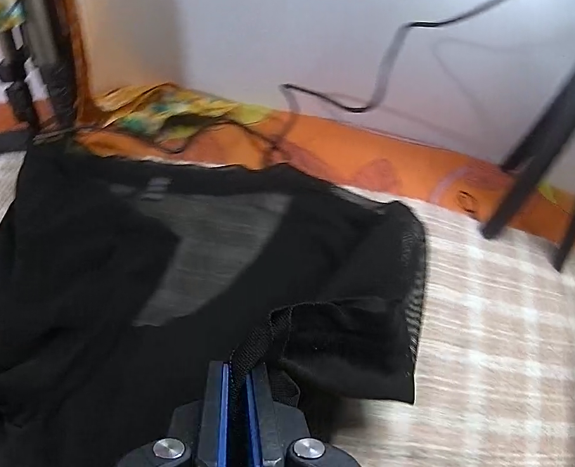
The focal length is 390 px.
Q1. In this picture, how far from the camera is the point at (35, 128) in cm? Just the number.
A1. 28.9

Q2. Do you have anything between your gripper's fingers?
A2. Yes, some cloth is pinched between them.

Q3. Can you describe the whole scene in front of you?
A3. A black, partly sheer piece of fabric lies on a beige checked cloth, and my gripper has hold of a folded part of it. Behind it are an orange patterned strip and a plain pale surface, with a dark cable running across them. Some black leg-like rods stand at the right, and more dark objects are at the upper left.

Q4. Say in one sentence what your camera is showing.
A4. My gripper is holding part of a black piece of fabric that is spread on a beige checked cloth.

